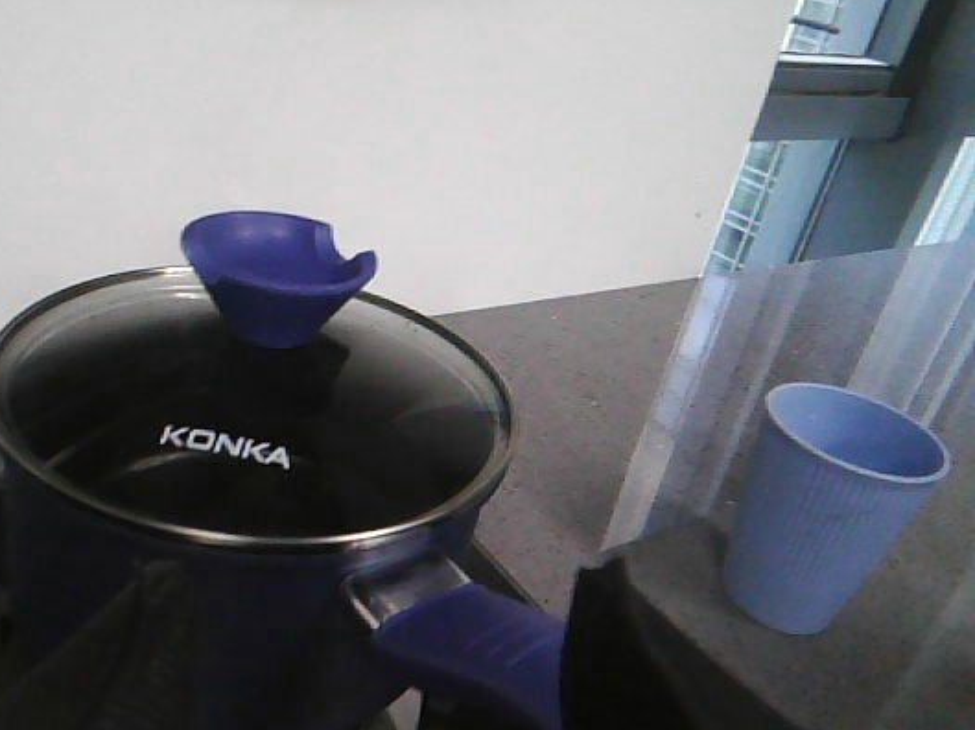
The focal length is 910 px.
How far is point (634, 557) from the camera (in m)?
0.478
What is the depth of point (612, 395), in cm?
62.2
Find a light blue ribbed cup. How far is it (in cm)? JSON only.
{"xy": [841, 472], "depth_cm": 39.9}
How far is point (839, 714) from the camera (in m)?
0.406
